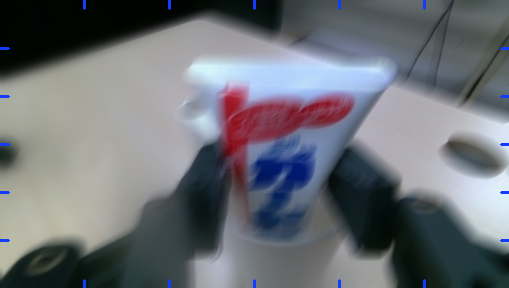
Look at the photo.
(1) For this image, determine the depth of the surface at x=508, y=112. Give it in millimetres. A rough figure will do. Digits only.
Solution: 1167
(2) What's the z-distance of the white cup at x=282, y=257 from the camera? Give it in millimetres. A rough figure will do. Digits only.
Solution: 105
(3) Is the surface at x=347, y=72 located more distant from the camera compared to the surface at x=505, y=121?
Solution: No
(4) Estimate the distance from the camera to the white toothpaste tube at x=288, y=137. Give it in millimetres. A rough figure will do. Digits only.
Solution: 75
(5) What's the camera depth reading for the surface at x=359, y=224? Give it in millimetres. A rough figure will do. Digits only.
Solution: 75
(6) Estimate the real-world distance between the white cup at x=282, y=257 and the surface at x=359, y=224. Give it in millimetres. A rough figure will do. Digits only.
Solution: 42
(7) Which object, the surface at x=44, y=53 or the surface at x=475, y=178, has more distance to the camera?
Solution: surface at x=44, y=53
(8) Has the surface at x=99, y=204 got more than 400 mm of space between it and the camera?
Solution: No
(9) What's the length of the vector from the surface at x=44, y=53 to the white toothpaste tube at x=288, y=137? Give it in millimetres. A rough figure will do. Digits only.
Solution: 945
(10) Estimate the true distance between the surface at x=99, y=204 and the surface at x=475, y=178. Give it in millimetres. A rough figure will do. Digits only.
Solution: 335
